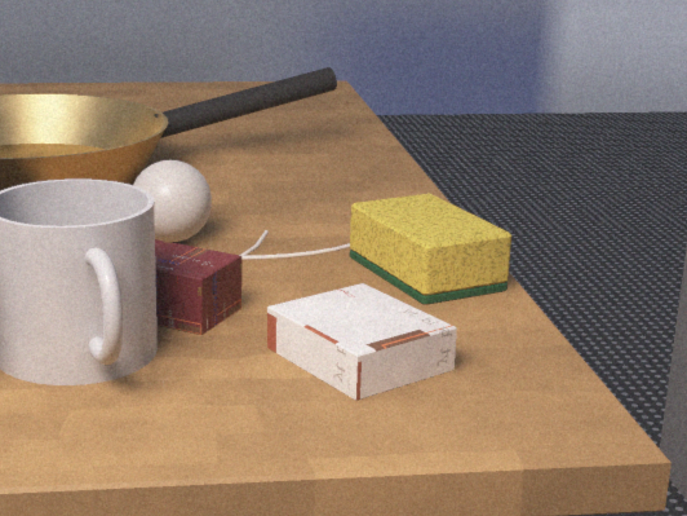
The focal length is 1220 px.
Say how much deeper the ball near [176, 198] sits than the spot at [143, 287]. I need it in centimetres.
Around 18.4 centimeters.

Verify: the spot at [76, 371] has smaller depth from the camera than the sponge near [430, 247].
Yes.

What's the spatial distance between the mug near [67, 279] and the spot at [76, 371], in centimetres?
Around 5.2 centimeters.

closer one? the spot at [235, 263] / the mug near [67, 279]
The mug near [67, 279].

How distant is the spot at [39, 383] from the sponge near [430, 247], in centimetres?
Around 25.7 centimeters.

